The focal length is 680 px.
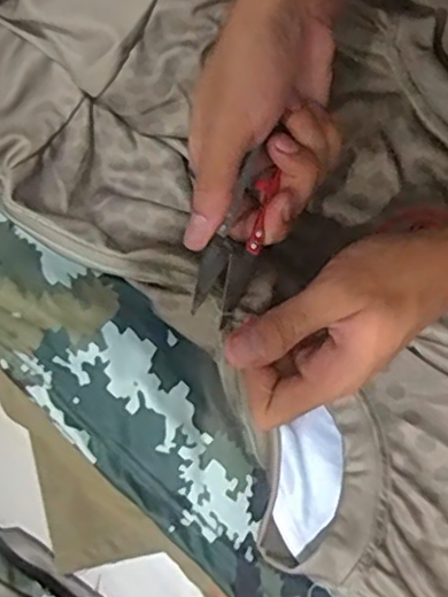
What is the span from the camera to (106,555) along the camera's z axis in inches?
20.58

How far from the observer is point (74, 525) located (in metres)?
0.513

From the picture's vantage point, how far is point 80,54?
0.355 m

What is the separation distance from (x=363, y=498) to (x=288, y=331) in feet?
0.411

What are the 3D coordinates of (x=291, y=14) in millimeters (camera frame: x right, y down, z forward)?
(33, -138, 322)

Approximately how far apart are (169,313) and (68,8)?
16.7 centimetres

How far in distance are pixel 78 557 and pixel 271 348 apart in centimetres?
28.6

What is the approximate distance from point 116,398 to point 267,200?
0.159 meters

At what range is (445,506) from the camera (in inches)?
15.34

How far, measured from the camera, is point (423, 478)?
399 mm

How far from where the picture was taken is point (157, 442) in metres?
0.433

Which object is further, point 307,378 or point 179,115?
point 179,115

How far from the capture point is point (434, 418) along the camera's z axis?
1.361 feet

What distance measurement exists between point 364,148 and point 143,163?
13.2 cm

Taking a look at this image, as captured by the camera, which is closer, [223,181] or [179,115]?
[223,181]

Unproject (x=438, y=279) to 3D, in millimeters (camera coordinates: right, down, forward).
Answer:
(103, -10, 328)

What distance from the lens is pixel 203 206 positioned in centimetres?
33.0

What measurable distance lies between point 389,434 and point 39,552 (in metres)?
0.287

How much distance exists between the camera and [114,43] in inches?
13.80

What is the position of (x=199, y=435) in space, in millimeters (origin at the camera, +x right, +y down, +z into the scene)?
(-15, 85, 439)

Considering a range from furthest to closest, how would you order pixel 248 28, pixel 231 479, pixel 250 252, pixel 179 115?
pixel 231 479 > pixel 179 115 > pixel 250 252 > pixel 248 28

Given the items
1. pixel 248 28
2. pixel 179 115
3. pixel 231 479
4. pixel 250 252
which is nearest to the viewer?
pixel 248 28
